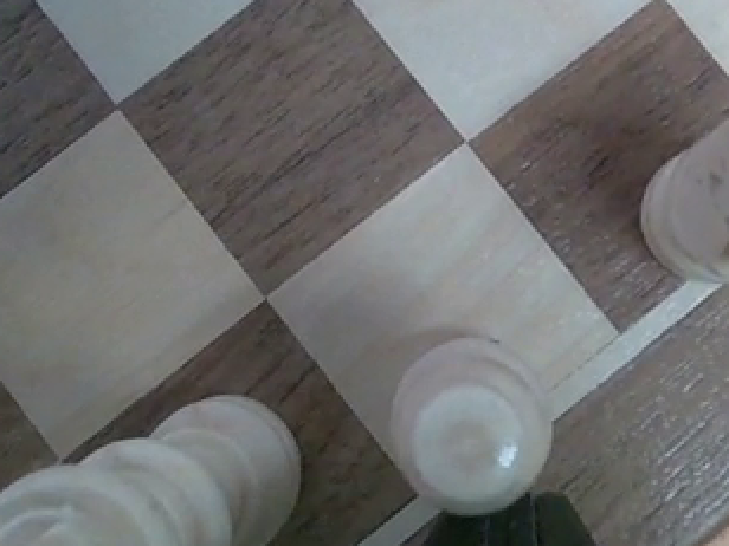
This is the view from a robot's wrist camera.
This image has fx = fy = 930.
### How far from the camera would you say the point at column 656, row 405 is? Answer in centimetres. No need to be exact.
11

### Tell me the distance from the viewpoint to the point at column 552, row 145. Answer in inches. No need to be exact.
4

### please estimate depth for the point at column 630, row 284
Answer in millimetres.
109

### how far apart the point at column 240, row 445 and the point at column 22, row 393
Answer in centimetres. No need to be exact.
3

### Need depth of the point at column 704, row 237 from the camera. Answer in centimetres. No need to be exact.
9

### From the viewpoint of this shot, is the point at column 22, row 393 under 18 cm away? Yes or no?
yes

